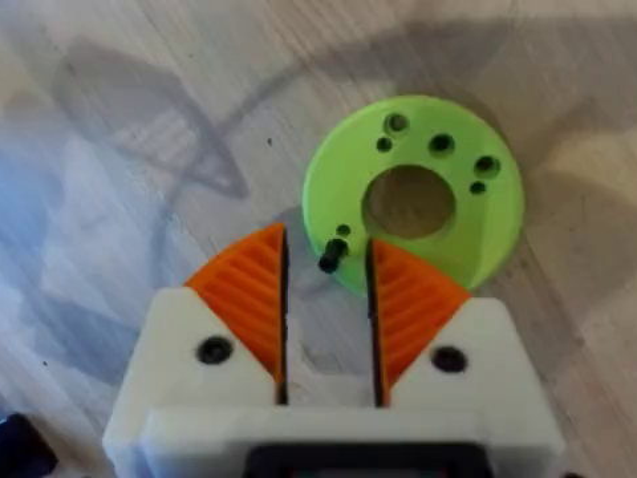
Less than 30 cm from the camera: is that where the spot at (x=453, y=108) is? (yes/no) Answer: yes
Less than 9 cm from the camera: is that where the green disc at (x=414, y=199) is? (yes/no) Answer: no
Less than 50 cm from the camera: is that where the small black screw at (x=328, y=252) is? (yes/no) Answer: yes
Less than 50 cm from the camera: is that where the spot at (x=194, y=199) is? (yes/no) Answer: yes
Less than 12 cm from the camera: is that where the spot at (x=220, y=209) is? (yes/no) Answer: no
